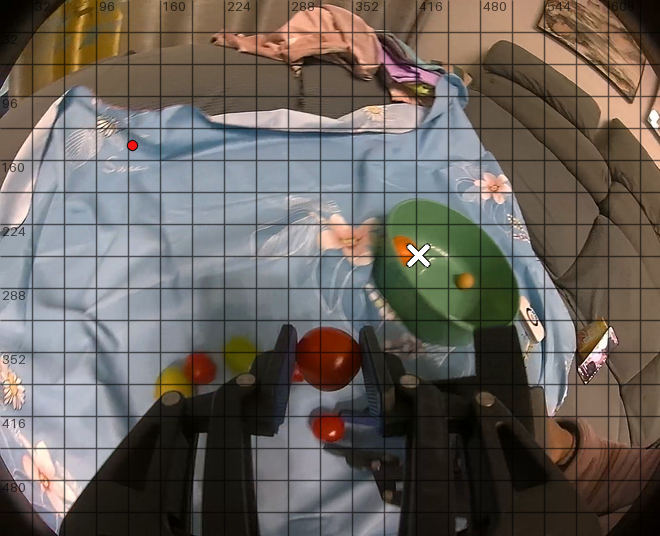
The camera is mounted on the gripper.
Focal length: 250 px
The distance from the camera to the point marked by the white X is 35.9 cm.
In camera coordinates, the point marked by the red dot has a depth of 28.7 cm.
